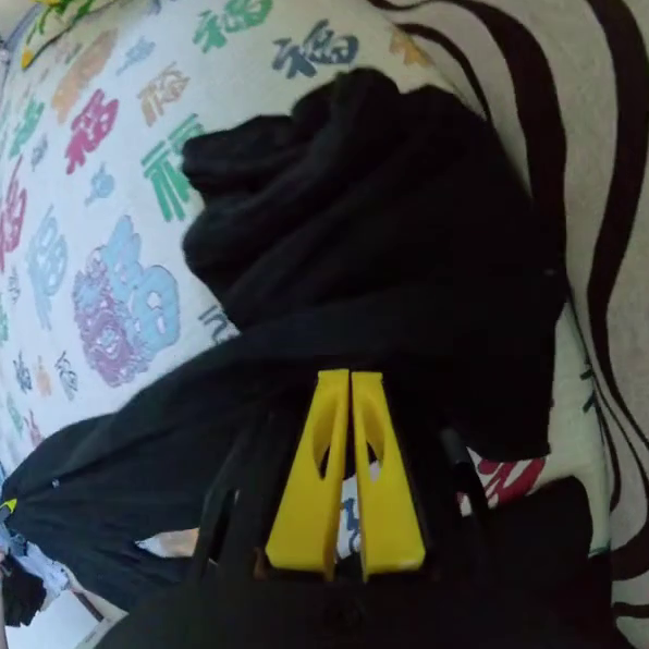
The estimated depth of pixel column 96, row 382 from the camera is 31.9 centimeters.
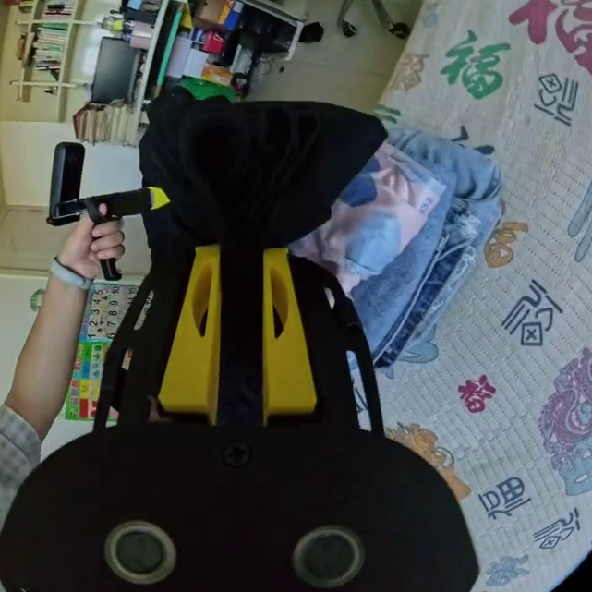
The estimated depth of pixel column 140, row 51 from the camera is 100.5 centimeters.
